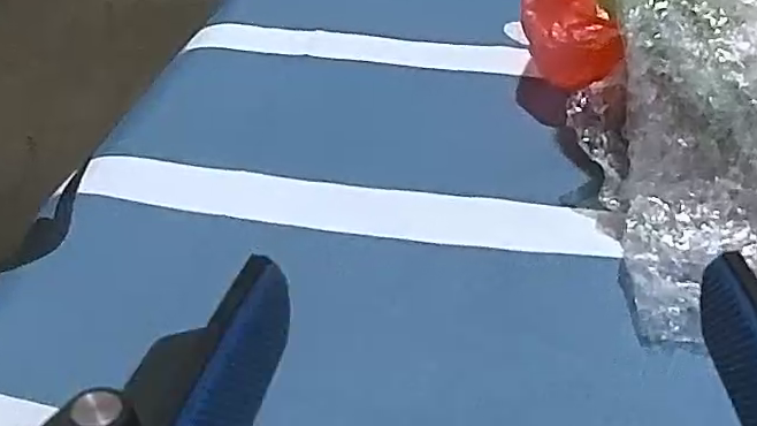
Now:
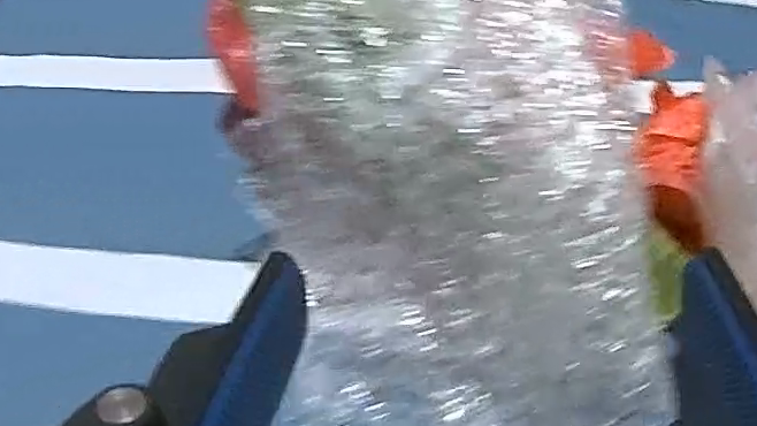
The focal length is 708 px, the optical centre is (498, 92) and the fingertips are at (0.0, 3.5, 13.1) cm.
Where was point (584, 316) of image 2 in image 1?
out of view
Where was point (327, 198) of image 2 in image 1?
[674, 143]
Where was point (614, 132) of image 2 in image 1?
out of view
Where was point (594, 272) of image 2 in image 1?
out of view
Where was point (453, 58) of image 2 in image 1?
out of view
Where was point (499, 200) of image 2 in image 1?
out of view
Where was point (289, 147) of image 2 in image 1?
[644, 101]
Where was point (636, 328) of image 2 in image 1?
out of view
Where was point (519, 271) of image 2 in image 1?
out of view
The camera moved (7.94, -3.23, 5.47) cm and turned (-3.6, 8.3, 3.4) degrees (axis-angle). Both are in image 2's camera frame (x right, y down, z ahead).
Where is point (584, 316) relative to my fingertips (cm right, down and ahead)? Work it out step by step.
In image 1: out of view, so can't triangulate
Depth ≈ 17.7 cm
Right of the camera ≈ 2.2 cm
Down from the camera ≈ 5.9 cm
From the fingertips = (right, down, depth) - fingertips = (2.2, 5.9, 17.7) - (0.0, 3.5, 13.1) = (2.2, 2.4, 4.6) cm
Is that point where the fingertips would close? no
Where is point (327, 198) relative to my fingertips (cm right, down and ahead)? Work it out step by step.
In image 1: (674, 143)
Lens distortion: small
Without the rotation = (674, 143) rotated by (3.6, -8.3, -3.4) degrees = (569, 90)
Parallax in x = 569 - 327 = 242 px
Pixels from centre = 569 - 498 = 71 px
Depth = (focal length × move right - pixels from centre × move ahead) / parallax = (708 × 7.94 - 71 × 5.47) / 242 = (5621.52 - 388.37) / 242 = 5233.15 / 242 = 21.6 cm
Right of the camera ≈ -5.4 cm
Down from the camera ≈ 3.3 cm
From the fingertips = (right, down, depth) - fingertips = (-5.4, 3.3, 21.6) - (0.0, 3.5, 13.1) = (-5.4, -0.2, 8.5) cm
Is that point where the fingertips would close? no
